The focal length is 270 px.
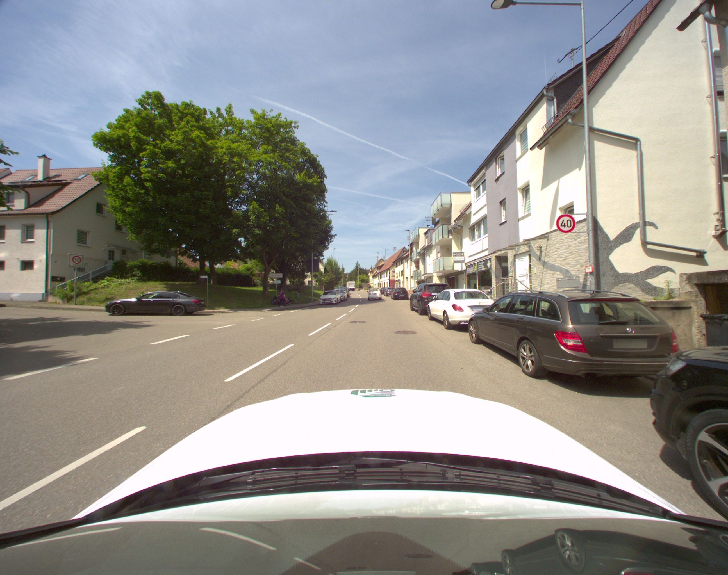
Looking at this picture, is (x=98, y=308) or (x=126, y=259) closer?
(x=98, y=308)

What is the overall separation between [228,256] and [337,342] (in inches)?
809

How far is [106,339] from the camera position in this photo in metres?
8.92

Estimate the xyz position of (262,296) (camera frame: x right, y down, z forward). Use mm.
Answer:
(-10667, 1042, 27288)

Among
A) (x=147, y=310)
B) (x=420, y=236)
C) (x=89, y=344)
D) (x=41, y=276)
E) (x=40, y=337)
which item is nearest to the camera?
(x=89, y=344)

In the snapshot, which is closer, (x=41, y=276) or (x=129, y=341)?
(x=129, y=341)

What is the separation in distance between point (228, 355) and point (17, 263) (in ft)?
87.2

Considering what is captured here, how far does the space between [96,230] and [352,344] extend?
28.1m

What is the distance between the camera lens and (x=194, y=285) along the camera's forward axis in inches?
987

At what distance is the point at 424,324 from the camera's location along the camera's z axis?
38.4 feet

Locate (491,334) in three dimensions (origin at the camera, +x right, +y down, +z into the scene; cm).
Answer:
(279, 109, 621)

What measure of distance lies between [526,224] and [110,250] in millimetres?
32575

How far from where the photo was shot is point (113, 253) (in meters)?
24.7

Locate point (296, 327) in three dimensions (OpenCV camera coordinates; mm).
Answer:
(-2959, 1674, 11154)

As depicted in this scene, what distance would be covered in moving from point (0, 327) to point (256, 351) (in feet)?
41.4

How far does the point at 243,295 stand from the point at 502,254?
73.3 feet

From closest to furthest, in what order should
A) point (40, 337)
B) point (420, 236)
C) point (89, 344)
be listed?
point (89, 344)
point (40, 337)
point (420, 236)

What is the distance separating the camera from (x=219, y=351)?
6791 millimetres

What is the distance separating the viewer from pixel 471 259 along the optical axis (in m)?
18.5

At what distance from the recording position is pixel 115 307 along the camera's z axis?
51.5ft

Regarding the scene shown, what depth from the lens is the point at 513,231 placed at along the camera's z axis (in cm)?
1321

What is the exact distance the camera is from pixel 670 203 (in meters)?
8.42

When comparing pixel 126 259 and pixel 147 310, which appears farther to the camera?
pixel 126 259
